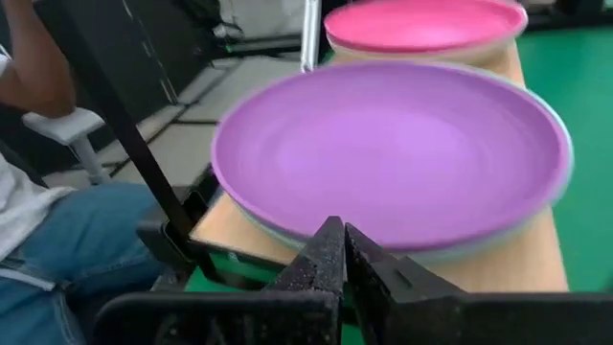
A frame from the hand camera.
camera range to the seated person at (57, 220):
56 centimetres
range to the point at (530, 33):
44 centimetres
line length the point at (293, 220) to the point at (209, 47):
55 centimetres
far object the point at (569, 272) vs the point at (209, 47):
The point at (209, 47)
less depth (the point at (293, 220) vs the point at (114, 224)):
The point at (293, 220)
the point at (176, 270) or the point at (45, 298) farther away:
The point at (45, 298)
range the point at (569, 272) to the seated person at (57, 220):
72 centimetres
